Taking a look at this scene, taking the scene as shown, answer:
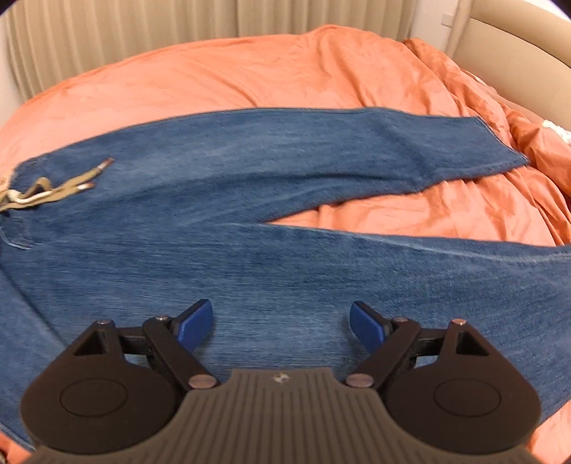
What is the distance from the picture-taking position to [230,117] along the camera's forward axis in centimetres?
34.4

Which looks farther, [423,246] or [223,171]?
[223,171]

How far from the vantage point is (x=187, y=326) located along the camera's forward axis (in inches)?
3.88

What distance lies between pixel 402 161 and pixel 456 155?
0.360 ft

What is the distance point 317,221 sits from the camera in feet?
0.796

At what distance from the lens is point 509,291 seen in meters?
0.170

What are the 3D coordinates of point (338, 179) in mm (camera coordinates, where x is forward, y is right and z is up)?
(274, 58, 68)

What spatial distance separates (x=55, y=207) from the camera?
0.238 meters

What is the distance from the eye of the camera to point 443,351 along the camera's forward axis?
65 millimetres

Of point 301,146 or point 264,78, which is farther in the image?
point 264,78

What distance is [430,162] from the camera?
293 mm

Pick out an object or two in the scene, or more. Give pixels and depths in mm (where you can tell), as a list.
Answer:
- padded beige headboard [518,46]
- drawstring [54,191]
- orange bedspread [249,79]: 461 mm

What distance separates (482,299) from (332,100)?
37.4cm

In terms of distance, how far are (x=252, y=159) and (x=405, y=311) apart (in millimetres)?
224

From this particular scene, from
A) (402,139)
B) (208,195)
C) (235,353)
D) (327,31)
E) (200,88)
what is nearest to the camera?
(235,353)

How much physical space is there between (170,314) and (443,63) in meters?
0.816

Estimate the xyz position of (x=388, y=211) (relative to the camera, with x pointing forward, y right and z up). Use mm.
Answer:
(252, 105, 32)

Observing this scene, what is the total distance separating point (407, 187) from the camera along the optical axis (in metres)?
0.273
